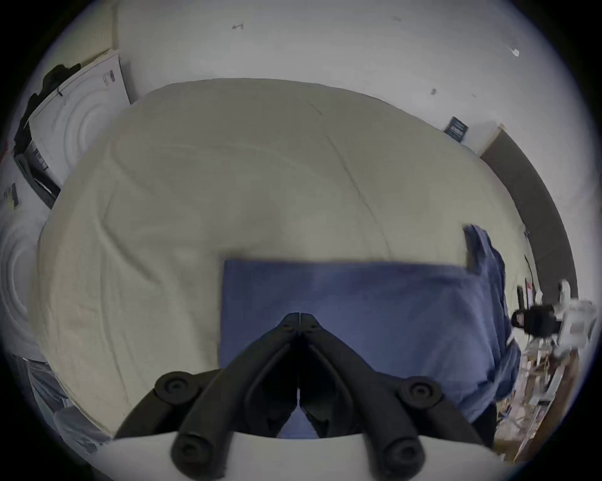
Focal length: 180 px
Query: How far off is the spot at pixel (247,275) from whoever took this picture?
Result: about 18.4 cm
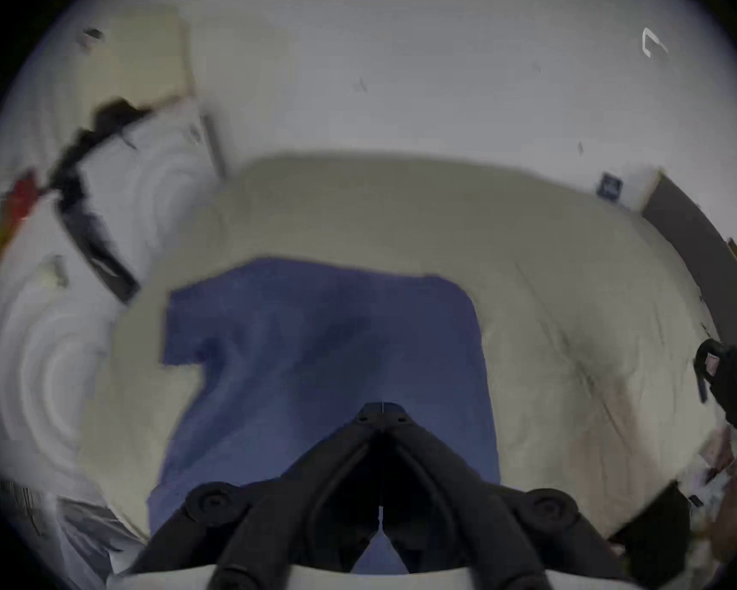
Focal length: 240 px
Query: How far off is the spot at pixel (347,306) from whoever took this picture?
Result: about 34.5 cm
